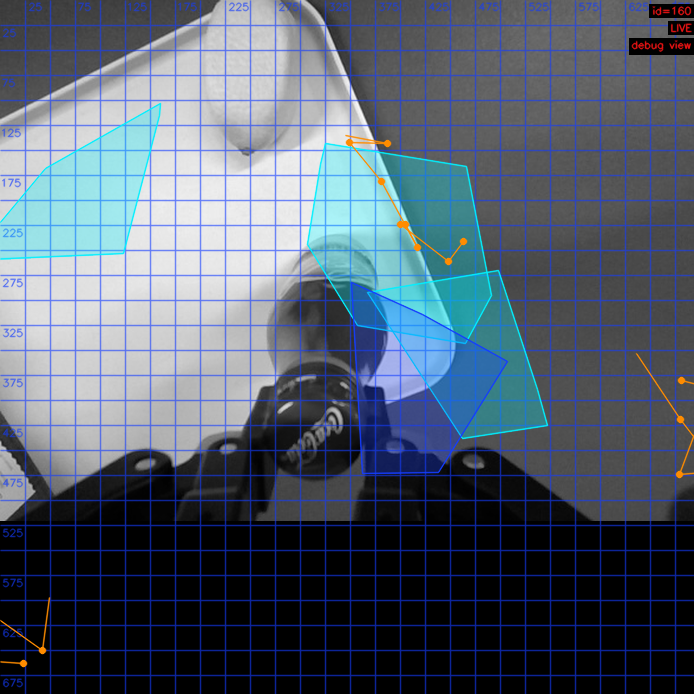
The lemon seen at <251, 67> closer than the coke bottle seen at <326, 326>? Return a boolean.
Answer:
False
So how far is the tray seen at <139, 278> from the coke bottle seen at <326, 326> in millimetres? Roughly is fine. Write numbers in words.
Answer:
One hundred ninety millimetres.
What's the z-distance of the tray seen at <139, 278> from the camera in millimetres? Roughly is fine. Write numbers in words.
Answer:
Two hundred ninety-five millimetres.
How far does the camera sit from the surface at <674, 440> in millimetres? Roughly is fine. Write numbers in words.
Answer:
Three hundred fifteen millimetres.
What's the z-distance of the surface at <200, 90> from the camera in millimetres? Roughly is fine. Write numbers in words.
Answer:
Two hundred seventy-two millimetres.
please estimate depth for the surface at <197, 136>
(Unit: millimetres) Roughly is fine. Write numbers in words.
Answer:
Two hundred seventy-seven millimetres.
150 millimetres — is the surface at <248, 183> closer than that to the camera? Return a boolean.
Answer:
False
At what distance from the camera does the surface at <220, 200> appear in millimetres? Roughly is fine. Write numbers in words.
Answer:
Two hundred eighty-five millimetres.
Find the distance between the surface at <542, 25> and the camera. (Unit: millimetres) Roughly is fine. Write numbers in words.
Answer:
Two hundred sixty-three millimetres.
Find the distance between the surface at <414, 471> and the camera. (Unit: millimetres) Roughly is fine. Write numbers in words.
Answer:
Ninety-nine millimetres.
